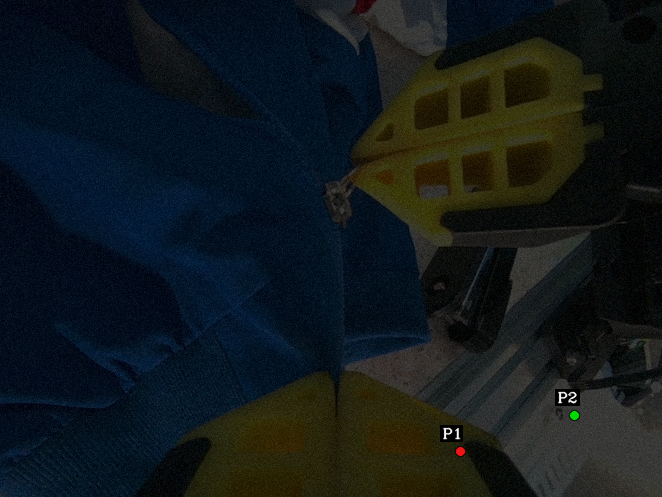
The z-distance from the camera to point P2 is 35cm.
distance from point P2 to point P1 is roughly 37cm
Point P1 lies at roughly 6cm from the camera.
